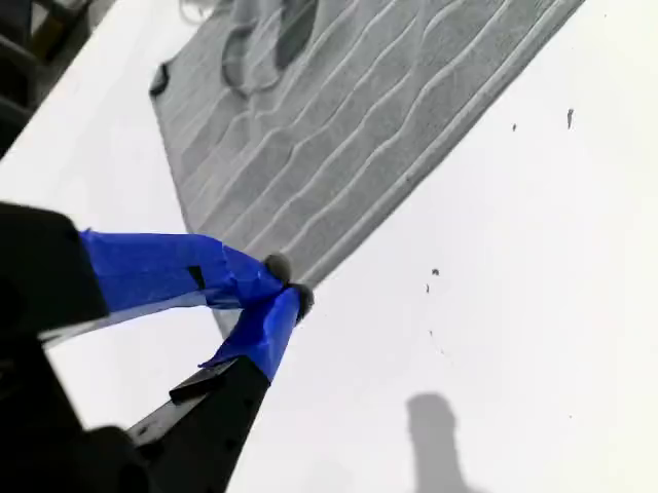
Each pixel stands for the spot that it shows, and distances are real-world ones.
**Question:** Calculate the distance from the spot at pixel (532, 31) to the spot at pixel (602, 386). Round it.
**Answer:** Roughly 6 inches.

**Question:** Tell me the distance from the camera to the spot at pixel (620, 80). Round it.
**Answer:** Roughly 7 inches.

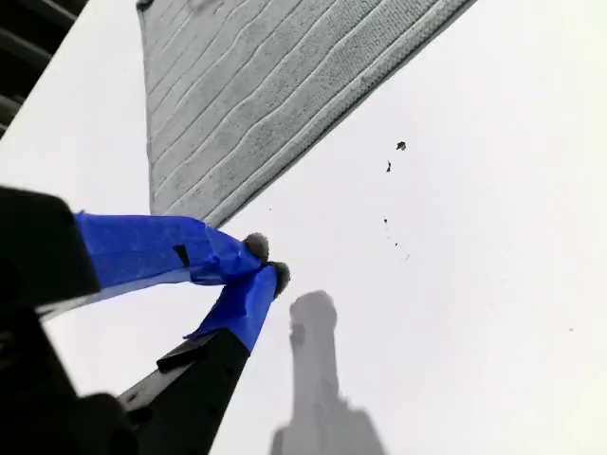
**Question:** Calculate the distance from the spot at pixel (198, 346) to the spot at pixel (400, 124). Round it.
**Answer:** Roughly 4 inches.

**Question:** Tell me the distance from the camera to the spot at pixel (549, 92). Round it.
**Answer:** Roughly 5 inches.

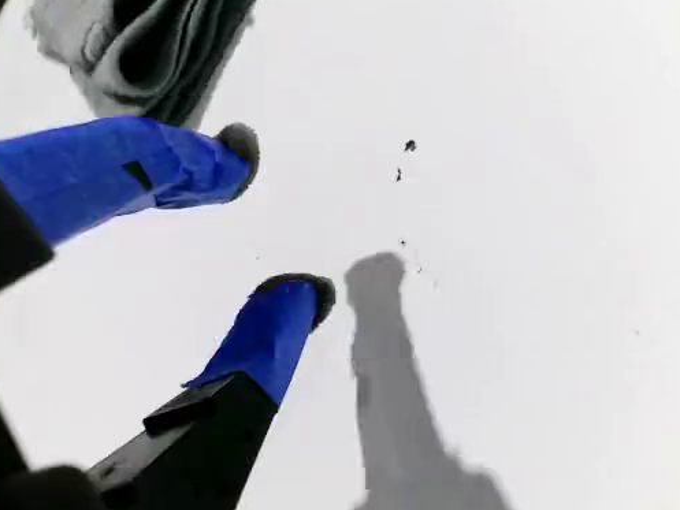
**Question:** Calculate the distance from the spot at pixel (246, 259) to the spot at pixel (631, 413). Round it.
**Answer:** Roughly 5 inches.

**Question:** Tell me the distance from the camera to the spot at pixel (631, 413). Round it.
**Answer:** Roughly 4 inches.

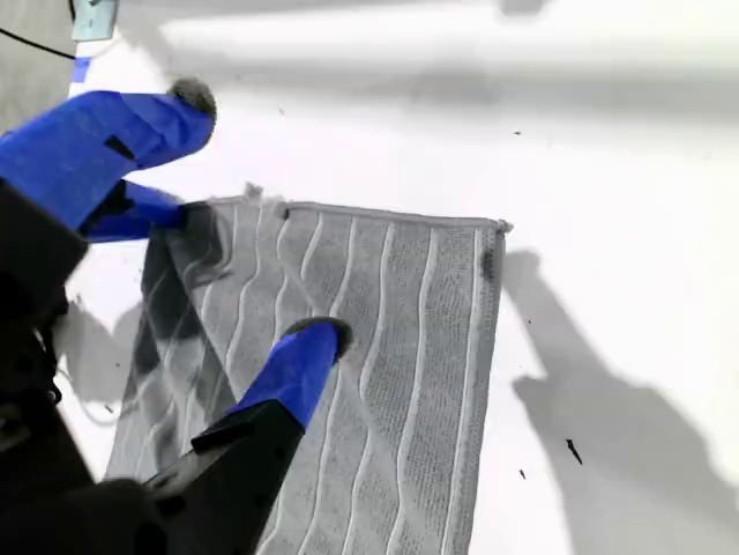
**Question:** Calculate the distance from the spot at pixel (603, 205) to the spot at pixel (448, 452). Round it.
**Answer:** Roughly 4 inches.

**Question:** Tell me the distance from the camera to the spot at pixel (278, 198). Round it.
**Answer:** Roughly 11 inches.

